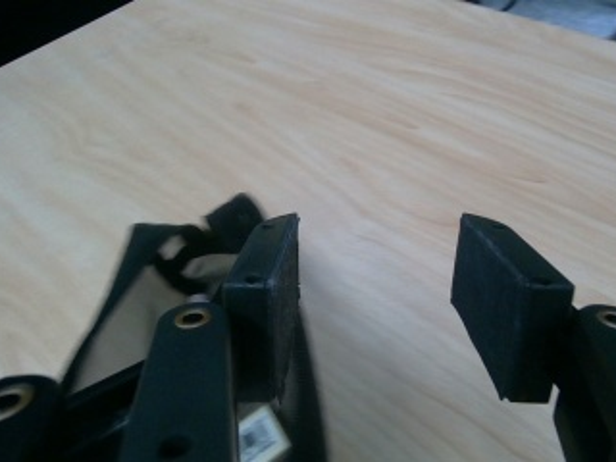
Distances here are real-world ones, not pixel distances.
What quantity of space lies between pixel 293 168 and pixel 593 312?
251 millimetres

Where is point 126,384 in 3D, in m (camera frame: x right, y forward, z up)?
(-0.029, 0.069, -0.025)

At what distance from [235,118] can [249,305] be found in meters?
0.30

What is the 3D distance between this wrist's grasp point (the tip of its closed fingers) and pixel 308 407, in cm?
5.6

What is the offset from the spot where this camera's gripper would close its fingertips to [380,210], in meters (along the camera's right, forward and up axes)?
(0.031, 0.158, 0.019)

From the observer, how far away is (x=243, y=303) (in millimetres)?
75

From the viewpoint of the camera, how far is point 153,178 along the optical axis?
0.32m

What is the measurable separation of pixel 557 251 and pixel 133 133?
328mm

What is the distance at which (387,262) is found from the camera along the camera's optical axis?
245 mm

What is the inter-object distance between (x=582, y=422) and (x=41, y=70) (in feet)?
1.75

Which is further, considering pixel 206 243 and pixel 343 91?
pixel 343 91

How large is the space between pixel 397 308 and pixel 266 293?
16.6 centimetres

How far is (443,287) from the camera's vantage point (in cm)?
23.0

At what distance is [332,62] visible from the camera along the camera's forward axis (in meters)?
0.38

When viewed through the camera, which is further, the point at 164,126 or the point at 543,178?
the point at 164,126

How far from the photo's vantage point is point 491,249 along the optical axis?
0.275 feet

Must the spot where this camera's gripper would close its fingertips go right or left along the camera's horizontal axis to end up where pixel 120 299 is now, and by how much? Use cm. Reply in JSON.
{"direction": "left", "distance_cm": 9.1}

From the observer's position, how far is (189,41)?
43.9 cm

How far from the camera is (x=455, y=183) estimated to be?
0.896 feet

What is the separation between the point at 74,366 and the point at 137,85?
1.059ft

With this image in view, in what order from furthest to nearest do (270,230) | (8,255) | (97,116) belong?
(97,116)
(8,255)
(270,230)

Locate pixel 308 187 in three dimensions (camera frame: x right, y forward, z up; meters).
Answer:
(0.001, 0.291, 0.030)

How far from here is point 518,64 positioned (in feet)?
1.12

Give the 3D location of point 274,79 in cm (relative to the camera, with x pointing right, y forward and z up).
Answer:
(-2.9, 37.5, 13.5)

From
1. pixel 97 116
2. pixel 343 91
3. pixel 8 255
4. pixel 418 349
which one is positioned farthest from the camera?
pixel 97 116

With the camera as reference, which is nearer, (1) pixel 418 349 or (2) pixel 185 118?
(1) pixel 418 349

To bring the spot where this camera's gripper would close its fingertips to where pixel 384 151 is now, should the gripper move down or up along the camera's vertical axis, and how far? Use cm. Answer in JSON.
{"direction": "up", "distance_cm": 6.5}
